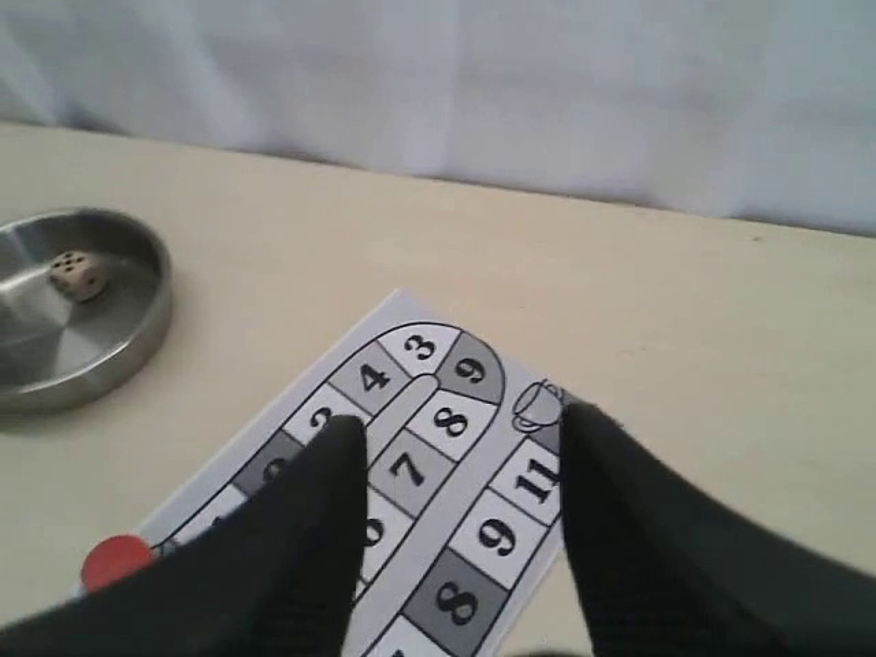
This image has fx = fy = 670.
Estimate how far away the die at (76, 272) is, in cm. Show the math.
Actual span ≈ 3.8 cm
Edge pixels: (64, 254), (92, 296)
Apparent span = √((92 - 64)² + (296 - 254)²) = 50 px
Distance = focal length × actual span / apparent span = 670 × 3.8 / 50 = 50.9 cm
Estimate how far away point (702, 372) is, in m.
0.490
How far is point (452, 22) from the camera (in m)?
0.519
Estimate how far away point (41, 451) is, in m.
0.448
